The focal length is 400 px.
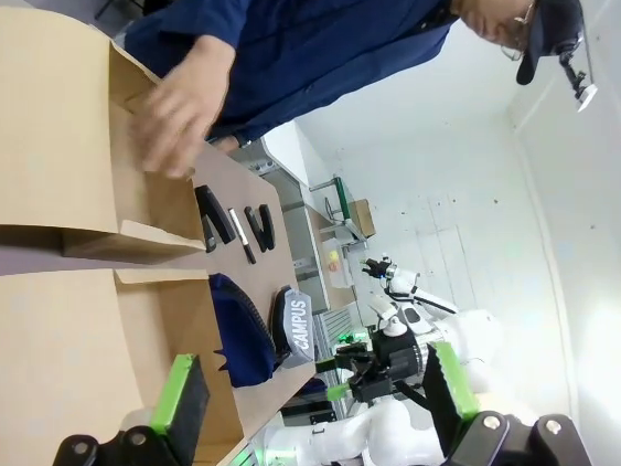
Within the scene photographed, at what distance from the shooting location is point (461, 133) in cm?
369.7

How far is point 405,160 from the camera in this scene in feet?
12.536

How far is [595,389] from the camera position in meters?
2.551

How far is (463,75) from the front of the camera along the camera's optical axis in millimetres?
3043

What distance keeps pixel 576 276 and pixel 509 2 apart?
3.038 meters

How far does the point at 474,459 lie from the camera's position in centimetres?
7.9

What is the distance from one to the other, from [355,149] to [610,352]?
3019mm

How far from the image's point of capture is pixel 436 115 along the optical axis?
3543 millimetres

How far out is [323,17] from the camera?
62.0 centimetres

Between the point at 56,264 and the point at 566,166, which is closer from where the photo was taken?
the point at 56,264

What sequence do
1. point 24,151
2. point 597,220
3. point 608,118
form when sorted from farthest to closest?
point 597,220, point 608,118, point 24,151

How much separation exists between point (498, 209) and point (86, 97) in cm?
371.5

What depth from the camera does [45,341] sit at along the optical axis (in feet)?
0.815

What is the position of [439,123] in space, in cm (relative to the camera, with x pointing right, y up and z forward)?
(124.7, 107.0, 365.0)

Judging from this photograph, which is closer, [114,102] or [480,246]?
[114,102]

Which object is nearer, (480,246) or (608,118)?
(608,118)

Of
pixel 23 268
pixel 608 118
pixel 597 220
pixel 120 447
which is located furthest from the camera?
pixel 597 220

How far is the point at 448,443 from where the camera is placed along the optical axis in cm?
10.9

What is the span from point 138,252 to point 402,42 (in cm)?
57.0

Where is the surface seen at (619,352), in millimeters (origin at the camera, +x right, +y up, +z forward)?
(2305, -865, 2248)

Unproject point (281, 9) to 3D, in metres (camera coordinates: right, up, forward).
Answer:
(-0.049, 0.389, 0.621)

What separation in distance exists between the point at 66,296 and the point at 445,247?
3.597 metres

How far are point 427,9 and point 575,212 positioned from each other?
2.848 m
